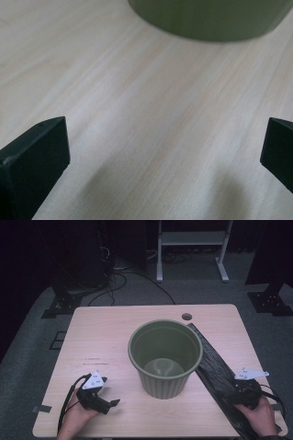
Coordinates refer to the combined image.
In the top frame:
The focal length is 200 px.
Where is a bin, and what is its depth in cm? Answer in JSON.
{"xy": [209, 18], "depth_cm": 14.6}
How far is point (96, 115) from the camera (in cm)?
13.2
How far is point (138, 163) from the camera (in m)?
0.12
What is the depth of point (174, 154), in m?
0.12
